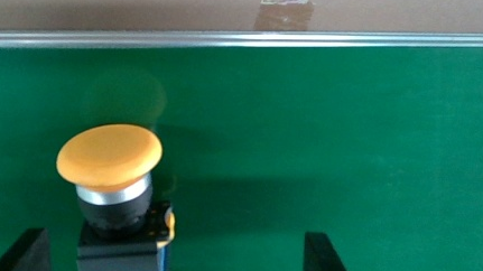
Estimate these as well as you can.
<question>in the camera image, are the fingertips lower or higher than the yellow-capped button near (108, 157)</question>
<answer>Lower.</answer>
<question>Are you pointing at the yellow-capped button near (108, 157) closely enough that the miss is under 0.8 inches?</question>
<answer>No.</answer>
